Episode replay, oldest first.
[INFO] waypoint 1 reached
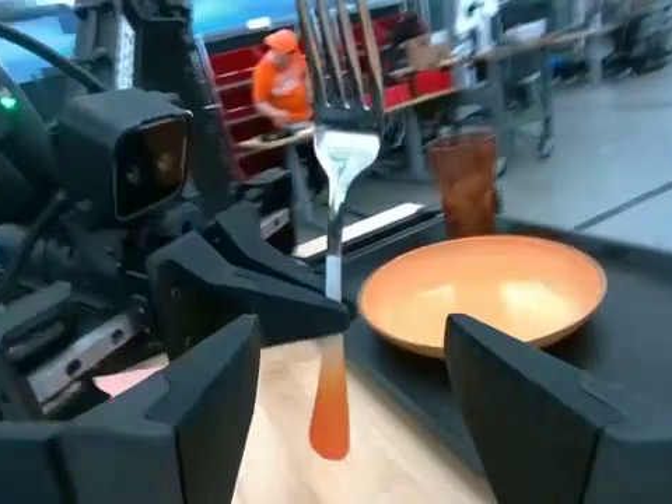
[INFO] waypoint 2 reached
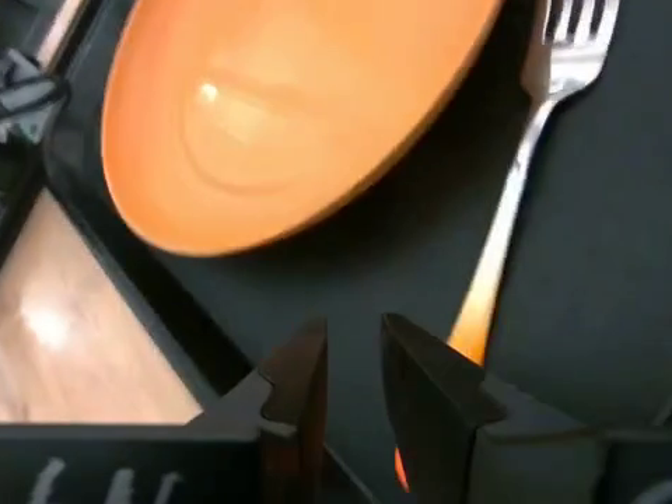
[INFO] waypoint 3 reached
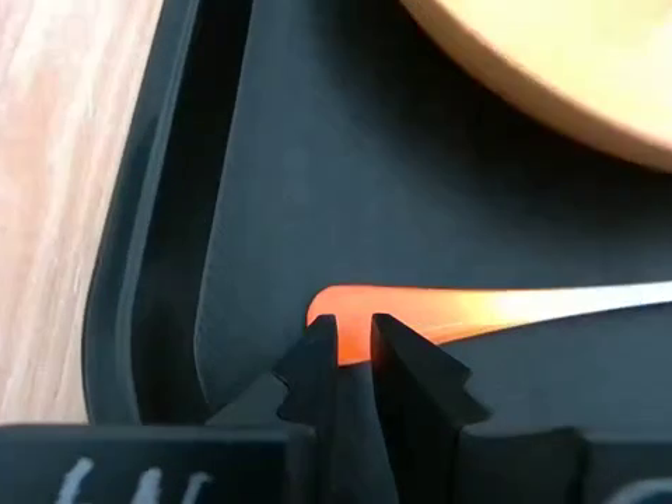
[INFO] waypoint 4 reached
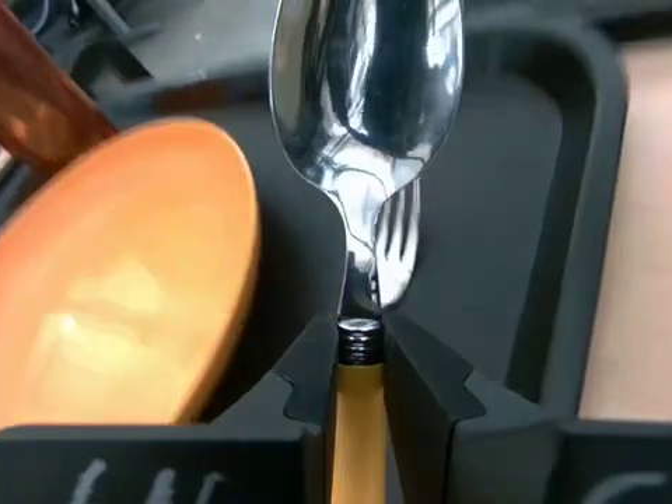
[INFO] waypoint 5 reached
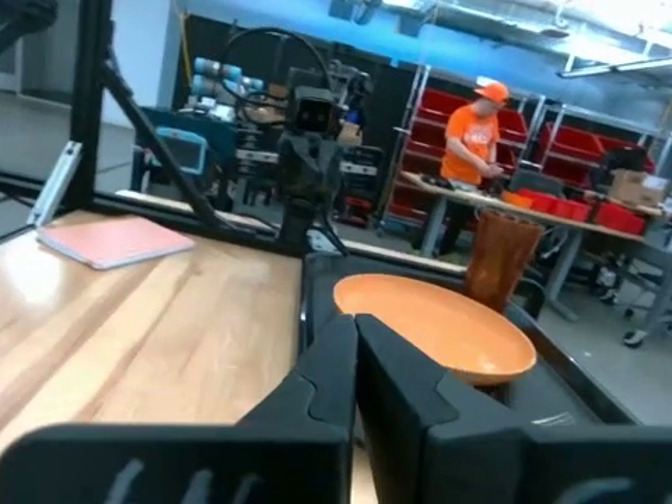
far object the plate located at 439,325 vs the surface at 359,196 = surface at 359,196
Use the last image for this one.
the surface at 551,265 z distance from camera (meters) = 3.57
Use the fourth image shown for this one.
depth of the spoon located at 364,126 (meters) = 0.10
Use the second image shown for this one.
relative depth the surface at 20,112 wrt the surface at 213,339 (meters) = 0.14
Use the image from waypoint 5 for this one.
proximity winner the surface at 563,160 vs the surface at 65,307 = surface at 65,307
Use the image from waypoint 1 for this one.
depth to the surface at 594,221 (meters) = 2.46
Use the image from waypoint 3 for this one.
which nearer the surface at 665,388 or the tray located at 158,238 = tray located at 158,238
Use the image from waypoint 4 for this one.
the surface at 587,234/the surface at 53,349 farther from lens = surface at 53,349
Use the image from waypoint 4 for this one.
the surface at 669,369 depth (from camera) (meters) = 0.13
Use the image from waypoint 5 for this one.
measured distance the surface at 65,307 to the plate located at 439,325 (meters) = 0.43
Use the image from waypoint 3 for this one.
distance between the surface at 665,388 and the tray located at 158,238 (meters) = 0.14
